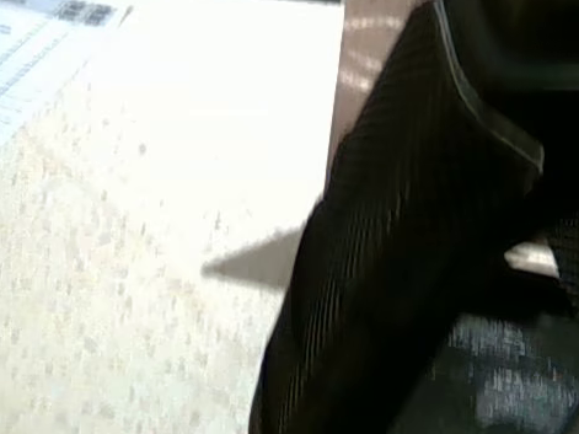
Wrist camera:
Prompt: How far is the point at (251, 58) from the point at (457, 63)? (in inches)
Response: 12.1 in

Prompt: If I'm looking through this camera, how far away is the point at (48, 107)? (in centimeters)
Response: Looks like 35.4 cm.

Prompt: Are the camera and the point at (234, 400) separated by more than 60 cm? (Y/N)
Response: N

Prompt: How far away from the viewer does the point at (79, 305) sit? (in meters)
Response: Close to 0.269 m.

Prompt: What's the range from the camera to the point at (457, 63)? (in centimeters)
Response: Roughly 10.0 cm from the viewpoint.

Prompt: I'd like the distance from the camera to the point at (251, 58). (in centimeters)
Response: About 39.7 cm from the camera.

